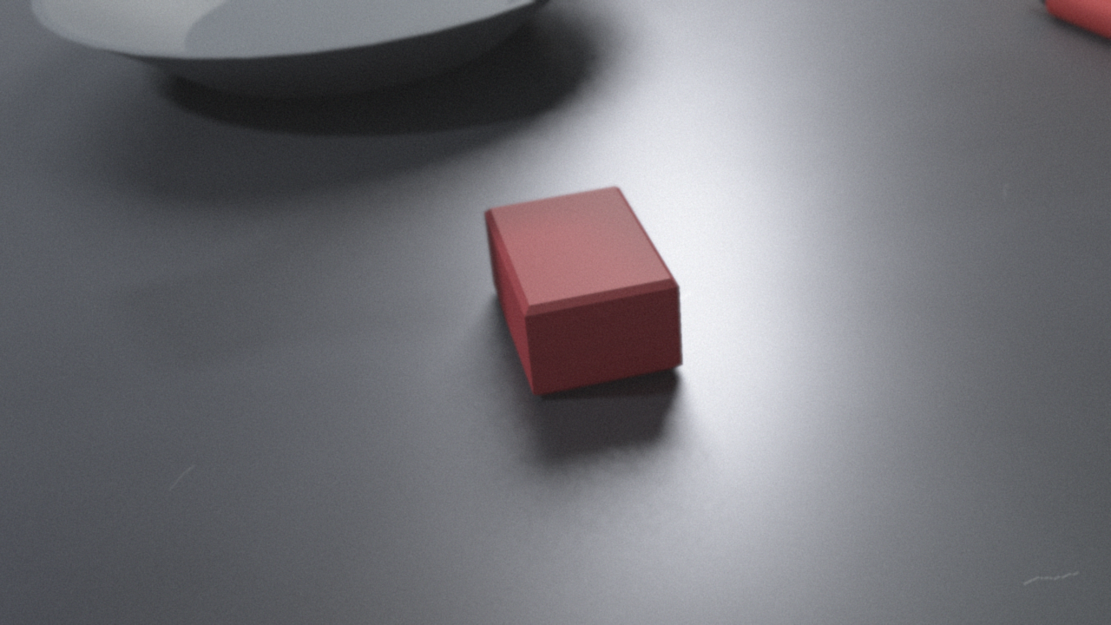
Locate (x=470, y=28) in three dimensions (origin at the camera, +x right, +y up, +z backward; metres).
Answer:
(-0.021, 0.069, -0.319)

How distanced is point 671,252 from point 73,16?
0.195 m

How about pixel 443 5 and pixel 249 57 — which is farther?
pixel 443 5

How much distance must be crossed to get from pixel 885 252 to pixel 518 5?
0.117 metres

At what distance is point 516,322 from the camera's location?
22.7 centimetres

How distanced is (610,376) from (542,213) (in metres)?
0.036

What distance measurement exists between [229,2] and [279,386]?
213 millimetres

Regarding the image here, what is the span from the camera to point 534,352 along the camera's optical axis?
0.217m

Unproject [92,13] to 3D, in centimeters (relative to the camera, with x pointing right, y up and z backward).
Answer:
(-13.0, 8.4, -36.8)

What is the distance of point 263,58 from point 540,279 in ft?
0.400

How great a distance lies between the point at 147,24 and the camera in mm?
381

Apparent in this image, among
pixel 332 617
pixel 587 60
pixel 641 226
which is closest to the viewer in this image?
pixel 332 617

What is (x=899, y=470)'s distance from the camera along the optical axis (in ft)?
0.651

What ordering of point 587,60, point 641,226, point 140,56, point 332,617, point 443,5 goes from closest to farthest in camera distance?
point 332,617 < point 641,226 < point 140,56 < point 587,60 < point 443,5

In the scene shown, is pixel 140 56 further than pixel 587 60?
No

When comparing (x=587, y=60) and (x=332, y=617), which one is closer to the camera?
(x=332, y=617)

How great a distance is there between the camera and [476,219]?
279 mm

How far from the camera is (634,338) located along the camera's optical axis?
0.721 ft

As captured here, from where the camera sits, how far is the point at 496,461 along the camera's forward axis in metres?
0.209

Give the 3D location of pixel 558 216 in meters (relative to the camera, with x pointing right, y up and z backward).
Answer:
(0.001, 0.017, -0.238)

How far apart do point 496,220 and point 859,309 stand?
2.68 inches

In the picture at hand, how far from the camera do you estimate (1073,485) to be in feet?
0.631

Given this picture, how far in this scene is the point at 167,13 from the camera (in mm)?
392
